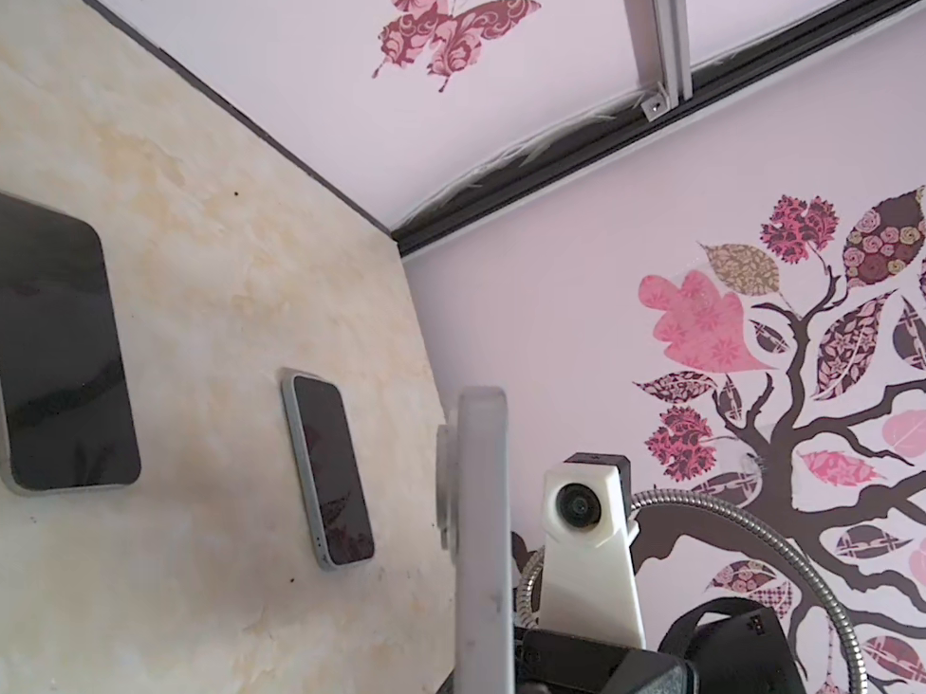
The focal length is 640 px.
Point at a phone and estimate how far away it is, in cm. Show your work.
Position in the image: (315, 403)
Edges: (306, 374), (348, 563)
Span in pixels = sqrt((348 - 306)^2 + (563 - 374)^2) = 194 px
Physical span: about 14.7 cm
Depth = focal length * physical span / span in pixels = 640 * 14.7 / 194 = 48.5 cm
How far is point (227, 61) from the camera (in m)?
0.595
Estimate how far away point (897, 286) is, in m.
0.738
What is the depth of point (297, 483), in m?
0.487
